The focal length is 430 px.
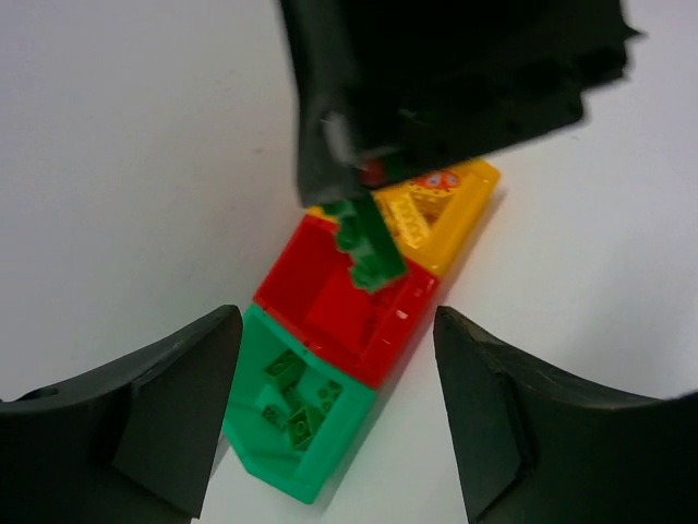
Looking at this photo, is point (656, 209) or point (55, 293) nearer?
point (656, 209)

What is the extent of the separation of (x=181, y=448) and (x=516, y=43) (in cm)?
11.4

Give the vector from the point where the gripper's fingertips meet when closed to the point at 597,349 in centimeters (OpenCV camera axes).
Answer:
(18.9, 4.5, 16.6)

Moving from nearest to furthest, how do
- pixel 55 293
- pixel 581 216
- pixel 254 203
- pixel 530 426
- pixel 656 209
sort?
1. pixel 530 426
2. pixel 656 209
3. pixel 581 216
4. pixel 55 293
5. pixel 254 203

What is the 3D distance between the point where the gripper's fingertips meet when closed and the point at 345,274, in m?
0.378

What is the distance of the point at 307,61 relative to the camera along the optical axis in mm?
118

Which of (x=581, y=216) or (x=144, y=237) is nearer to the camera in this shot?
(x=581, y=216)

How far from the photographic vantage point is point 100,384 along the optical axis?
3.14 inches

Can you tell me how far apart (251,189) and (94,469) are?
1.630 feet

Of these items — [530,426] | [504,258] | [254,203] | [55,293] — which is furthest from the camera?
[254,203]

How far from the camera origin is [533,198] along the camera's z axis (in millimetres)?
408

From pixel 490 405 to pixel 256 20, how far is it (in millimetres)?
527

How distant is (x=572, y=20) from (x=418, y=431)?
1.162 feet

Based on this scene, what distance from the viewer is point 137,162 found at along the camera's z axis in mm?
459

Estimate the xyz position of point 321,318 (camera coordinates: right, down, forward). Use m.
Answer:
(-0.037, 0.062, 0.521)

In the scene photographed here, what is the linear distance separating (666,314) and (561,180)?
0.506 ft

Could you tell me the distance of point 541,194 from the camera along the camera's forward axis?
40.4 cm

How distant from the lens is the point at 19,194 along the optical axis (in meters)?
0.408

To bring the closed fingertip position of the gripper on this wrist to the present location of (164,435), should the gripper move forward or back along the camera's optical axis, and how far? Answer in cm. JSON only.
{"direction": "back", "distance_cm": 5.8}

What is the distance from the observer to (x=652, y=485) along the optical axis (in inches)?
1.81

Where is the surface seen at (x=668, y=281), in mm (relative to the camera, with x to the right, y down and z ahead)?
(229, 10, 305)

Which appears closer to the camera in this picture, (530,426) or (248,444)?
(530,426)

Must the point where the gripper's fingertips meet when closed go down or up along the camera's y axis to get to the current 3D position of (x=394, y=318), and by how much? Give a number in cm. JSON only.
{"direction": "down", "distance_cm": 3.1}

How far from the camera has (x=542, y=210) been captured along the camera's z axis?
39.6 centimetres

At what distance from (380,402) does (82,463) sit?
14.82 inches

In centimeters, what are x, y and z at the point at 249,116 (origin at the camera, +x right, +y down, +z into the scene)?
(-12.4, -18.2, 51.2)

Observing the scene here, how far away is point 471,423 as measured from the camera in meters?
0.103
